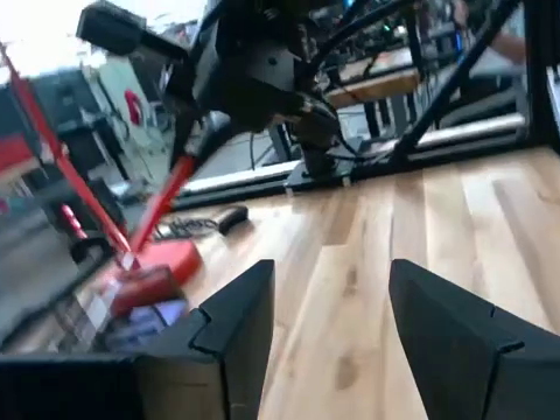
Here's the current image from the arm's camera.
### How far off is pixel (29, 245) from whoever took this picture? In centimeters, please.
Around 373.2 cm

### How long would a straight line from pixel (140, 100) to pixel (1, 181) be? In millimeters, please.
Around 2476 mm

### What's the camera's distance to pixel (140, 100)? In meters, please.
Around 5.269 m

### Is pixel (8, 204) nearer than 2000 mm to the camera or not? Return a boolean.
False

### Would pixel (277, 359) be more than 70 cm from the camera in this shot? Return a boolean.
False

